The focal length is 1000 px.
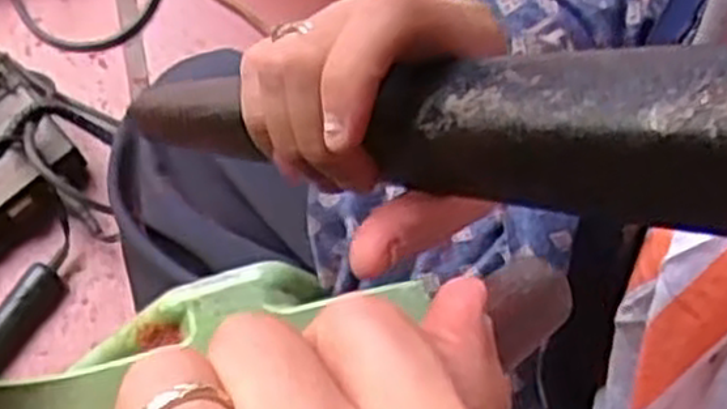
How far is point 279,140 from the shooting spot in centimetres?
29.3

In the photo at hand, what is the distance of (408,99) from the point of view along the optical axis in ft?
0.906

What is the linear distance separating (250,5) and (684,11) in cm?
62.2

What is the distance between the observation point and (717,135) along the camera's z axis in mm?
206

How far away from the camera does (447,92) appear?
26.5cm

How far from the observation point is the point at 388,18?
0.859 ft

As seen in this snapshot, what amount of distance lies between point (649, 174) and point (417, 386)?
0.088 m

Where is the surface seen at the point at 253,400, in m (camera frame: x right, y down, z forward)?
(-0.018, 0.032, 0.163)

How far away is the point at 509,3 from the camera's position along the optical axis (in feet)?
1.227

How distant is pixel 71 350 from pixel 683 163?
0.643m

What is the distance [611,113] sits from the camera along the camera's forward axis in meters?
0.226

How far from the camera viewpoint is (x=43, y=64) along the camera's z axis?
0.871 metres

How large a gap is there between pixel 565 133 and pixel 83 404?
0.364m

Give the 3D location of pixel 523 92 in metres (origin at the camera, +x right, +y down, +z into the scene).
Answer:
(0.040, -0.028, 0.249)

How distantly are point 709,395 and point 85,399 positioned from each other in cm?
32.9

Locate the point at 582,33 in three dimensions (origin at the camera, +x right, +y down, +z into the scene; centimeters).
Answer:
(8.3, -6.5, 38.4)

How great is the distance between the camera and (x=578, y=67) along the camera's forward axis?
0.799 ft
